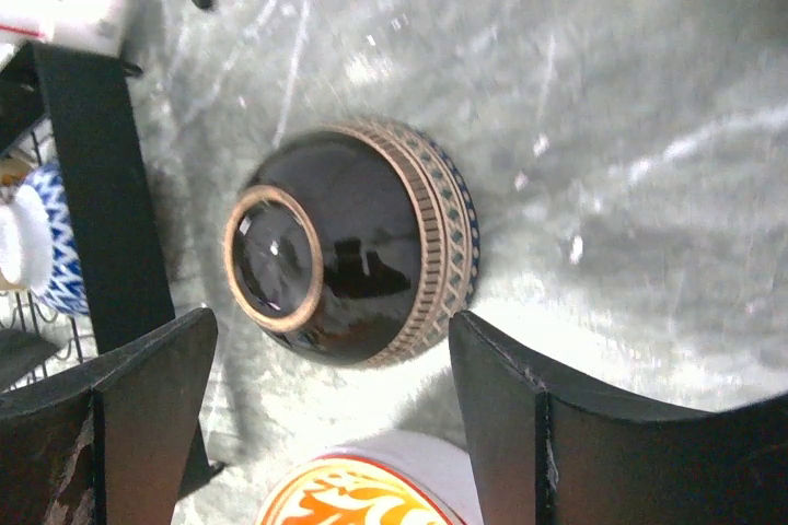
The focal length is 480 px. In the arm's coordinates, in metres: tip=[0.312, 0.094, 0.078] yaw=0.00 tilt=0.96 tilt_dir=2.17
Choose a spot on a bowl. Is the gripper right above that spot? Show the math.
Bowl: at (360, 246)
Where the gripper would land: (375, 307)
Gap right in the picture ≈ -0.003 m
Gap up in the picture ≈ 0.021 m
Picture right, in the arm's axes = (cos(yaw), sin(yaw)) = (cos(0.00), sin(0.00)) = (1.000, 0.000)
Picture up, in the arm's axes = (-sin(yaw), cos(yaw)) = (0.000, 1.000)
Move = gap right × picture right + gap up × picture up = -0.003 × (1.000, 0.000) + 0.021 × (0.000, 1.000) = (-0.003, 0.021) m
Goal = tip + move = (0.312, 0.094) + (-0.003, 0.021) = (0.309, 0.115) m
Length of the move = √((-0.003)² + 0.021²) = 0.021 m
Lined up (within 0.02 m)? 0.021 ≥ 0.02, so no
